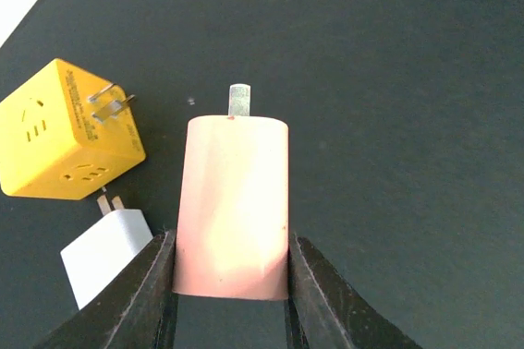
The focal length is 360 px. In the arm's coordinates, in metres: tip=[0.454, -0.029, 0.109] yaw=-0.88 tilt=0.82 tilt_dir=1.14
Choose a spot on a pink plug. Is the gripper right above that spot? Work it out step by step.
Pink plug: pixel (233, 201)
Going straight down, the gripper lands at: (231, 255)
Gap right in the picture ~ 0.008 m
Gap up in the picture ~ 0.013 m
Picture right, in the arm's axes = (cos(yaw), sin(yaw)) = (cos(-0.88), sin(-0.88)) = (0.637, -0.771)
Picture up, in the arm's axes = (-sin(yaw), cos(yaw)) = (0.771, 0.637)
Move = gap right * picture right + gap up * picture up = 0.008 * (0.637, -0.771) + 0.013 * (0.771, 0.637) = (0.015, 0.002) m
New position = tip + move = (0.454, -0.029) + (0.015, 0.002) = (0.469, -0.027) m
Distance to move = sqrt(0.015**2 + 0.002**2) = 0.015 m
Lined up (within 0.02 m)? 0.015 < 0.02, so yes
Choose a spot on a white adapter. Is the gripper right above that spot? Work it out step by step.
White adapter: pixel (109, 257)
Going straight down, the gripper lands at: (231, 255)
Gap right in the picture ~ -0.106 m
Gap up in the picture ~ -0.008 m
Picture right, in the arm's axes = (cos(yaw), sin(yaw)) = (cos(-0.88), sin(-0.88)) = (0.637, -0.771)
Picture up, in the arm's axes = (-sin(yaw), cos(yaw)) = (0.771, 0.637)
Move = gap right * picture right + gap up * picture up = -0.106 * (0.637, -0.771) + (-0.008) * (0.771, 0.637) = (-0.074, 0.077) m
New position = tip + move = (0.454, -0.029) + (-0.074, 0.077) = (0.380, 0.048) m
Distance to move = sqrt((-0.074)**2 + 0.077**2) = 0.107 m
Lined up (within 0.02 m)? 0.107 >= 0.02, so no
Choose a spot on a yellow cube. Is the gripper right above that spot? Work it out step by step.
Yellow cube: pixel (67, 130)
Going straight down, the gripper lands at: (231, 255)
Gap right in the picture ~ -0.111 m
Gap up in the picture ~ 0.056 m
Picture right, in the arm's axes = (cos(yaw), sin(yaw)) = (cos(-0.88), sin(-0.88)) = (0.637, -0.771)
Picture up, in the arm's axes = (-sin(yaw), cos(yaw)) = (0.771, 0.637)
Move = gap right * picture right + gap up * picture up = -0.111 * (0.637, -0.771) + 0.056 * (0.771, 0.637) = (-0.028, 0.121) m
New position = tip + move = (0.454, -0.029) + (-0.028, 0.121) = (0.426, 0.092) m
Distance to move = sqrt((-0.028)**2 + 0.121**2) = 0.124 m
Lined up (within 0.02 m)? 0.124 >= 0.02, so no
